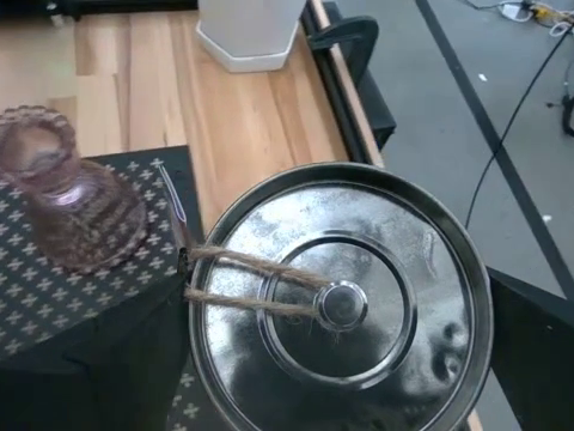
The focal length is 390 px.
Looking at the spot at pixel column 20, row 229 and the spot at pixel column 501, row 99, what sits nearer the lens is the spot at pixel column 20, row 229.
Of the spot at pixel column 281, row 225 and the spot at pixel column 66, row 184, the one in front from the camera's view is the spot at pixel column 281, row 225.
Going straight from the spot at pixel column 281, row 225 to the spot at pixel column 133, row 268 covers 16.2 centimeters.
Judging by eye, the spot at pixel column 544, row 23 is 205.8 centimeters from the camera.
Of the spot at pixel column 427, row 319 and the spot at pixel column 133, row 268, the one sitting further away is the spot at pixel column 133, row 268.
Straight-line distance, the spot at pixel column 427, row 319 to the spot at pixel column 20, row 229: 25.5 centimeters.
The Euclidean distance from the spot at pixel column 501, row 99 to the spot at pixel column 66, row 184 measures 198.2 centimeters.
